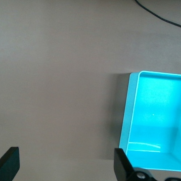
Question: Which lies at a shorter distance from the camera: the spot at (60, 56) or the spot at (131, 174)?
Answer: spot at (131, 174)

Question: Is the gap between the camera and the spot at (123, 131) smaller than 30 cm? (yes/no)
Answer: no

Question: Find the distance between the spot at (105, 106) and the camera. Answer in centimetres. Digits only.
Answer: 59.8

